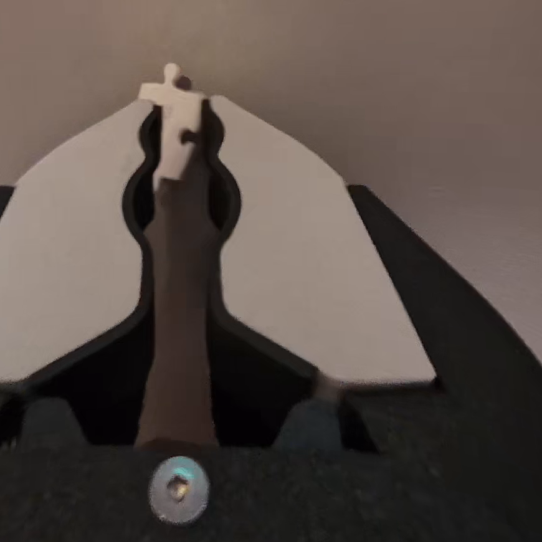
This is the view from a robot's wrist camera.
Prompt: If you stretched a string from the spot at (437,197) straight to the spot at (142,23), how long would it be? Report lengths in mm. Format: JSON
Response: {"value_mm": 106}

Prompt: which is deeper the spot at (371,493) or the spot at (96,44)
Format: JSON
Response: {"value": "spot at (96,44)"}

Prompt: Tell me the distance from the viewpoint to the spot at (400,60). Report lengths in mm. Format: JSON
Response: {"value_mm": 146}

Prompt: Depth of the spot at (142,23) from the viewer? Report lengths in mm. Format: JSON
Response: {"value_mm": 150}

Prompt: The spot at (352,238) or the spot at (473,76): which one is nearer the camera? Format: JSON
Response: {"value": "spot at (352,238)"}

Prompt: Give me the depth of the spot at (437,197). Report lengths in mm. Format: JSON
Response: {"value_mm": 150}

